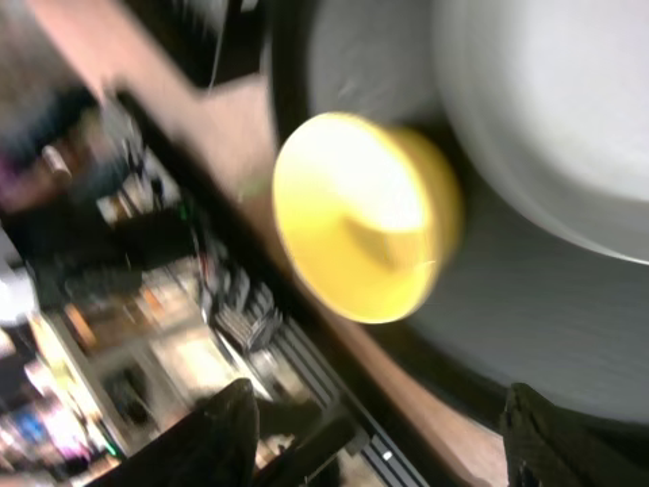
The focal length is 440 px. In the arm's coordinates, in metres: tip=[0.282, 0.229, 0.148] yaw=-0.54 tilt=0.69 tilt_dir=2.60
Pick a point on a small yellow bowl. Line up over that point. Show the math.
Small yellow bowl: at (368, 202)
Where the gripper would land: (587, 215)
Offset right in the picture ≈ -0.140 m
Offset up in the picture ≈ -0.028 m (measured parallel to the ground, though from here the point appears above the landing spot)
Picture right, in the arm's axes = (cos(yaw), sin(yaw)) = (cos(-0.54), sin(-0.54)) = (0.858, -0.514)
Picture up, in the arm's axes = (-sin(yaw), cos(yaw)) = (0.514, 0.858)
Move = offset right × picture right + offset up × picture up = -0.140 × (0.858, -0.514) + (-0.028) × (0.514, 0.858) = (-0.135, 0.048) m
New position = tip + move = (0.282, 0.229) + (-0.135, 0.048) = (0.147, 0.277) m
Distance to move = √((-0.135)² + 0.048²) = 0.143 m
Lined up already (within 0.02 m)? 0.143 ≥ 0.02, so no
